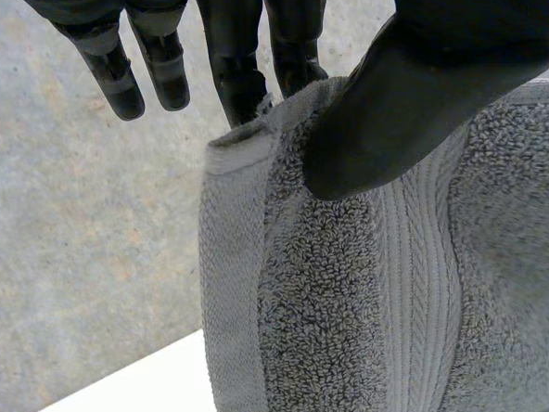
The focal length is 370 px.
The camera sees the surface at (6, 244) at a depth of 54 centimeters.
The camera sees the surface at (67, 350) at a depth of 56 centimeters.
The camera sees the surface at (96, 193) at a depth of 58 centimeters.
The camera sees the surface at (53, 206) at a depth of 56 centimeters.
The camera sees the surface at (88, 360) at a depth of 58 centimeters.
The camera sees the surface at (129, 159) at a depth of 60 centimeters.
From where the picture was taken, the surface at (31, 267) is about 55 centimeters away.
